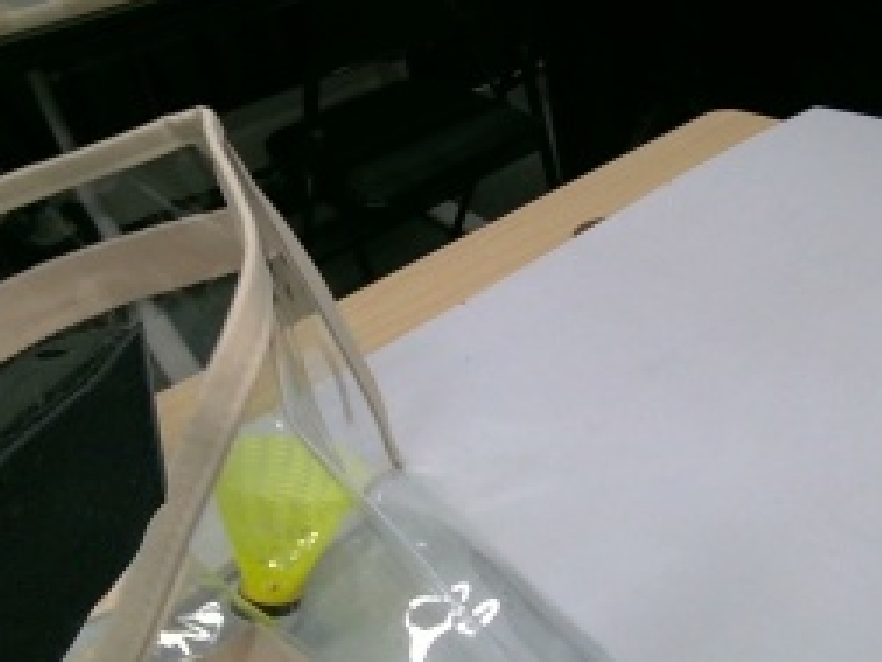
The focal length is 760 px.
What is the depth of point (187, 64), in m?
1.556
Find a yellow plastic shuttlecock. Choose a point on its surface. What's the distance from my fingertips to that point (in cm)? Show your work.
Where the fingertips would meet: pixel (547, 360), depth ≈ 11.2 cm
Yellow plastic shuttlecock: pixel (281, 495), depth ≈ 30.3 cm
Forward = object depth - fingertip depth = 30.3 - 11.2 = 19.1 cm
Right of the fingertips ≈ -8.9 cm
Down from the fingertips ≈ 5.7 cm
Distance = sqrt(forward^2 + right^2 + down^2) = sqrt(19.1^2 + (-8.9)^2 + 5.7^2) = 21.8 cm
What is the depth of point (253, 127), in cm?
167.3
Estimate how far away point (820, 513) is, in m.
0.335
